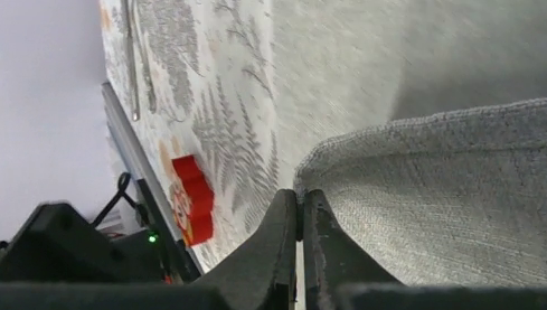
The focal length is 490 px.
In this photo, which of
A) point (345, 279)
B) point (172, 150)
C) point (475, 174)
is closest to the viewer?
point (345, 279)

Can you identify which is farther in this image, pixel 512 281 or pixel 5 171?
pixel 5 171

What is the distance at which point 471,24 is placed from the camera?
0.13 metres

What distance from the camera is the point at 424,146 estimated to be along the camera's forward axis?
128 millimetres

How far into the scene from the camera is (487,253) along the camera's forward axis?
0.420 ft

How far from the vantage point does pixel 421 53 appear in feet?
0.48

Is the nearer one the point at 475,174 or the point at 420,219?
the point at 475,174

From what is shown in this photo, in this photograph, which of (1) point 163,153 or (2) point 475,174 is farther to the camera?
(1) point 163,153

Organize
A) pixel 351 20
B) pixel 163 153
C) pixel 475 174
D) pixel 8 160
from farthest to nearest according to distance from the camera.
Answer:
pixel 8 160, pixel 163 153, pixel 351 20, pixel 475 174

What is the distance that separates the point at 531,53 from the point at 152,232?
51.4cm

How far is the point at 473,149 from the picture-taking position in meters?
0.12

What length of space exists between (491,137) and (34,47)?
2.244 feet

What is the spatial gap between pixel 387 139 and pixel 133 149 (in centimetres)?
53.5

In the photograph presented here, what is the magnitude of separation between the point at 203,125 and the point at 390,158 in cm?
23.7

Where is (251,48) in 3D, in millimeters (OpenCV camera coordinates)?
(-11, -56, 254)

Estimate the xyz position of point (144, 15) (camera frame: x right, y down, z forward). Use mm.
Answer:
(-113, -123, 429)

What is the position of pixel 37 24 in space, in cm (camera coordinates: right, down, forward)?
(-31.0, -17.3, 64.9)

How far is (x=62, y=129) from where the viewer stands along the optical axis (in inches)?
30.21

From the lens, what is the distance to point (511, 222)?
0.12 meters

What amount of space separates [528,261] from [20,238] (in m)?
0.23

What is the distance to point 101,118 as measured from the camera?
2.581 ft

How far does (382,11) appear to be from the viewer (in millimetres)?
157

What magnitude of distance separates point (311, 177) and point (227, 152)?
16.5 cm
